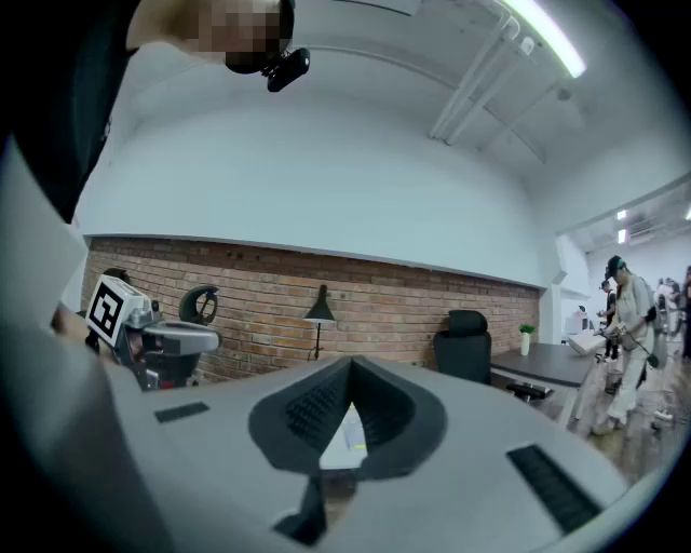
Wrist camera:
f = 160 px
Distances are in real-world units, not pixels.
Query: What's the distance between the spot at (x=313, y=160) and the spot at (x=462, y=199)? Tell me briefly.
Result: Estimated: 1.209m.
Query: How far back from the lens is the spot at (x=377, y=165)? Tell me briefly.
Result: Around 1.022m.
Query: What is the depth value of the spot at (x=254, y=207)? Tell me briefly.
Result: 0.816m or so.
